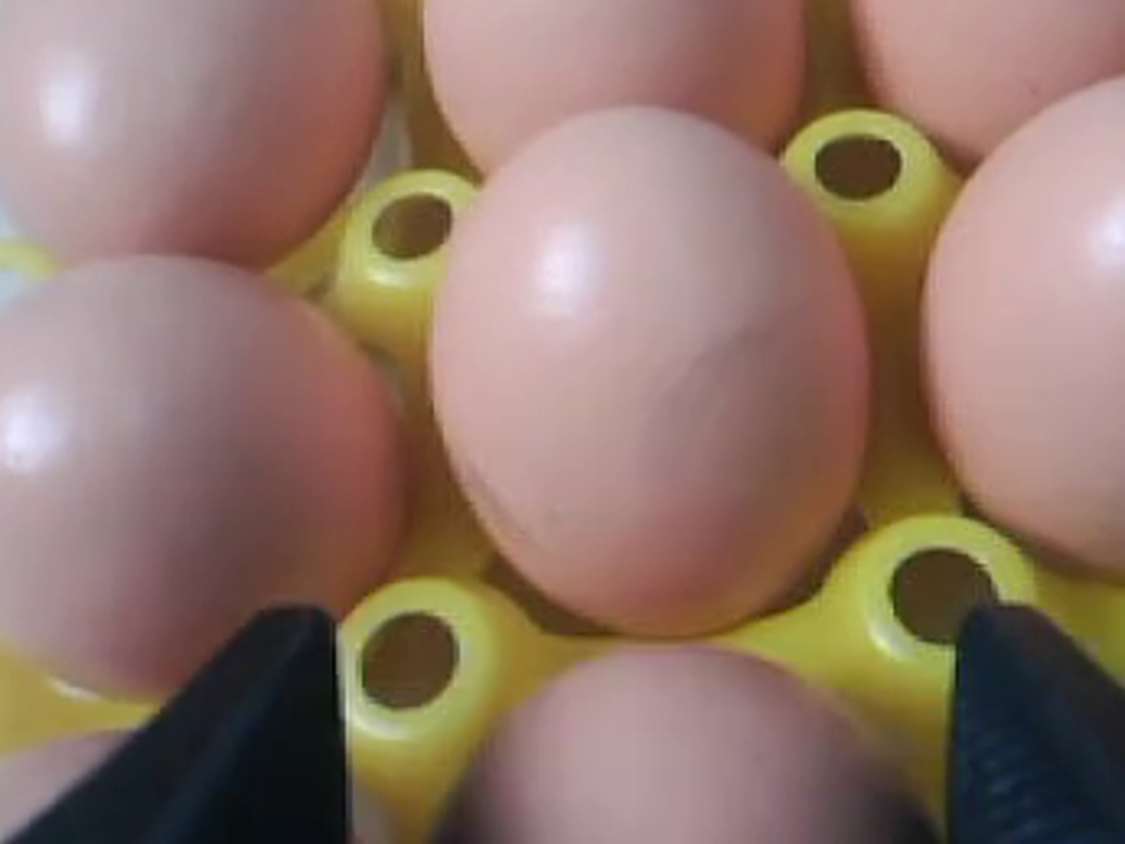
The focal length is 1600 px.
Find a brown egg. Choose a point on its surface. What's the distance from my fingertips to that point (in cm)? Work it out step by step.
Where the fingertips would meet: pixel (646, 729), depth: about 12.0 cm
Brown egg: pixel (647, 350), depth: about 13.6 cm
Forward = object depth - fingertip depth = 13.6 - 12.0 = 1.6 cm
Right of the fingertips: about 0.0 cm
Down from the fingertips: about -2.8 cm
Distance = sqrt(forward^2 + right^2 + down^2) = sqrt(1.6^2 + 0.0^2 + (-2.8)^2) = 3.2 cm
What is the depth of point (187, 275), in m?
0.153
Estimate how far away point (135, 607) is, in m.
0.140
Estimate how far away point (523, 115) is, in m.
0.166
